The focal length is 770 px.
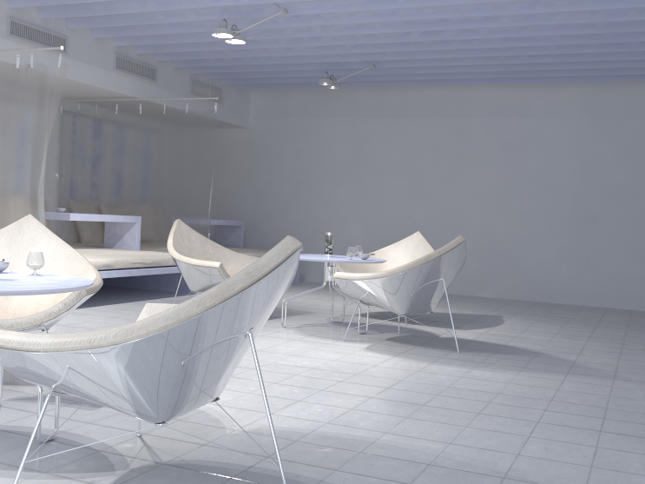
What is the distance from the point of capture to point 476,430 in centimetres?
308

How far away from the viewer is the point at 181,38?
745cm

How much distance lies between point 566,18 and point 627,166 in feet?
10.1

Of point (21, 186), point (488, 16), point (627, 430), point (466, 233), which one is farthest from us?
point (466, 233)

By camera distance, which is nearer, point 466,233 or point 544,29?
point 544,29

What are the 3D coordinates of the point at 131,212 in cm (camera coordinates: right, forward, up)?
(-201, 809, 31)

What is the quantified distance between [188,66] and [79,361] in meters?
7.11

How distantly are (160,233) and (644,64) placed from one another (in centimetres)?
508

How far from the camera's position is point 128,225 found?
26.1ft

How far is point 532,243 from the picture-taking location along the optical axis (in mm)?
8992

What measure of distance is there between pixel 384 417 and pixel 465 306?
4920mm

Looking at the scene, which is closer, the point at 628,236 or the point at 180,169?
the point at 180,169

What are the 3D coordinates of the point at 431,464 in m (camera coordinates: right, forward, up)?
(0.37, 2.61, -0.75)

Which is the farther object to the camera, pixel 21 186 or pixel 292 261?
pixel 21 186

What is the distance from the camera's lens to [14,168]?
5851 millimetres

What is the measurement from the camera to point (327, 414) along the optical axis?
3.21 metres

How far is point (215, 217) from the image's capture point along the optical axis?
1066 centimetres

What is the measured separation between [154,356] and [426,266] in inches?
122

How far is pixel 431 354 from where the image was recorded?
487cm

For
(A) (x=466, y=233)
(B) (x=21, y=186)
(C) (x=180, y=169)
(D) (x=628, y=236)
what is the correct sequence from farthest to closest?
(A) (x=466, y=233) → (D) (x=628, y=236) → (C) (x=180, y=169) → (B) (x=21, y=186)

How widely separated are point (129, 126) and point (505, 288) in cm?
466

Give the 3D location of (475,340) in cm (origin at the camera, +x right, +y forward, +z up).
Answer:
(111, 558, -71)

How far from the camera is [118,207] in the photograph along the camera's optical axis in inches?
321
